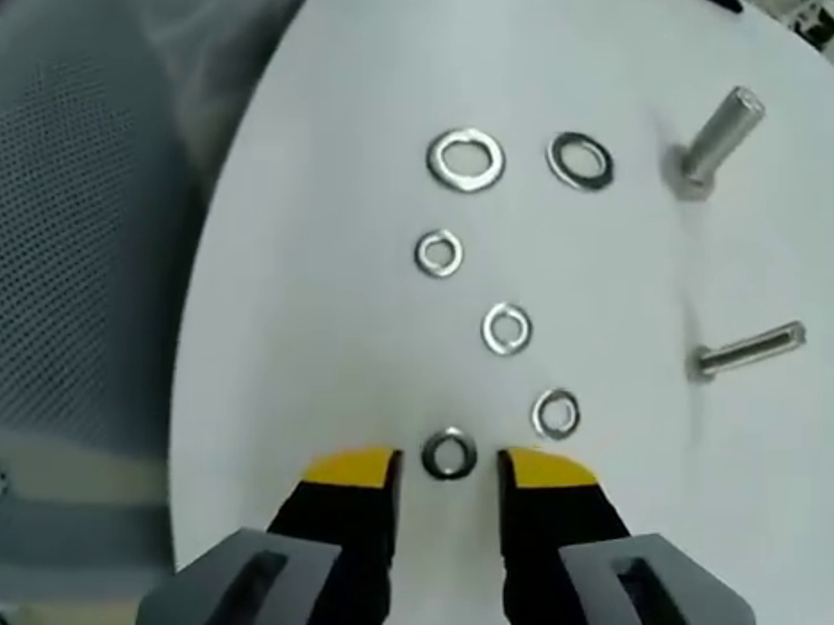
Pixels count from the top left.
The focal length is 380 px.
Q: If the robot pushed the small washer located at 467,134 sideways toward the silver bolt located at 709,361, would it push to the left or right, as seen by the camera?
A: right
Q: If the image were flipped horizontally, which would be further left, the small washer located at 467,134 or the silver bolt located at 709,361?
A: the silver bolt
